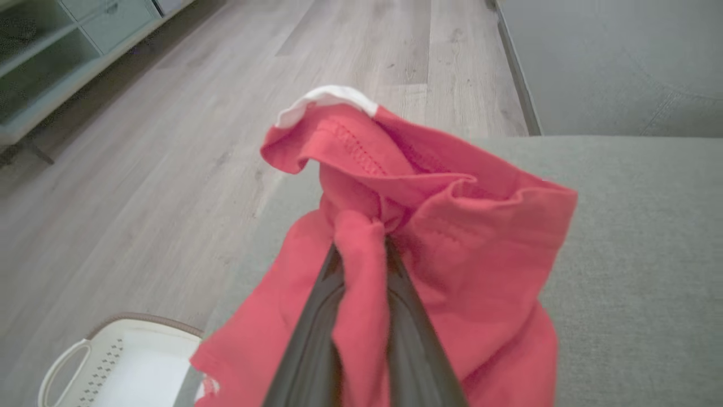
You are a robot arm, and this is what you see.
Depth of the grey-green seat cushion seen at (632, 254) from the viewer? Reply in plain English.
The camera is separated from the grey-green seat cushion seen at (632, 254) by 181 mm.

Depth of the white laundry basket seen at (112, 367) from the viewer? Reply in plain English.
The camera is separated from the white laundry basket seen at (112, 367) by 505 mm.

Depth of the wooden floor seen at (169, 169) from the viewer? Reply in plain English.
The camera is separated from the wooden floor seen at (169, 169) by 935 mm.

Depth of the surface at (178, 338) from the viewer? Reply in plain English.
The camera is separated from the surface at (178, 338) by 455 mm.

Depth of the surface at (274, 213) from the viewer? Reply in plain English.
The camera is separated from the surface at (274, 213) by 278 mm.

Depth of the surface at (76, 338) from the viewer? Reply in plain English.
The camera is separated from the surface at (76, 338) by 626 mm.

